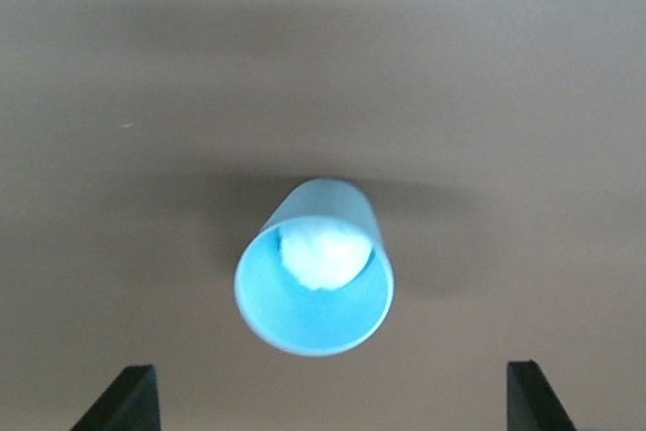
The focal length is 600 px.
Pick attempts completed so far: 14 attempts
Q: How far past the fingertips, in the pointing direction, is the cup seen at <315, 270>?
A: 18.1 centimeters
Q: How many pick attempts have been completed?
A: 14 attempts
Q: Please report the left/right offset of the cup seen at <315, 270> from the gripper.
A: 2.1 centimeters left
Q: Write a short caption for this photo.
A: A blue cup holding a fluffy white object, seen from a gripper's camera.
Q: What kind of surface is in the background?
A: A plain, smooth grey-brown surface
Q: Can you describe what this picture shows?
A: A light blue cup with a fluffy white ball-like object inside sits on a plain grey-brown surface, with two dark gripper fingers at the bottom edge of the view.
